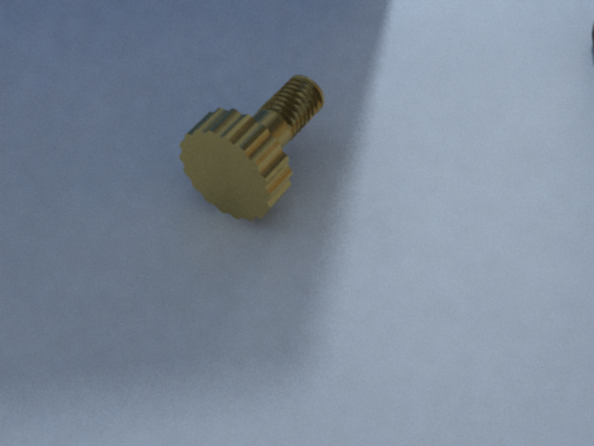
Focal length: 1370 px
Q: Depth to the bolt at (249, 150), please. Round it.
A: 45 cm.
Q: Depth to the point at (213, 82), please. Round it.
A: 53 cm.
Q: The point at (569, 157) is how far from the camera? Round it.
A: 50 cm.
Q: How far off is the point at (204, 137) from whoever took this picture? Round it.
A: 46 cm.
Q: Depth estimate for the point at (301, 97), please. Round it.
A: 48 cm.
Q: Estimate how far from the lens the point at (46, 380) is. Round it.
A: 43 cm.
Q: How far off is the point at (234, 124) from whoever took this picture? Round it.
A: 46 cm.
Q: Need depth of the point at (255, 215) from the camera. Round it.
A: 47 cm.
